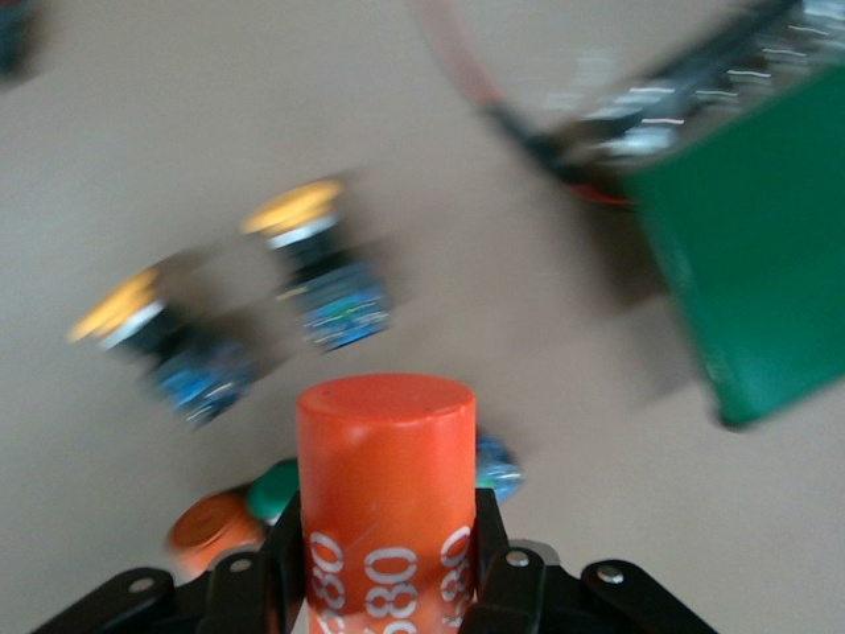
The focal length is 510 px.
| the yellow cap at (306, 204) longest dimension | 0.05 meters |
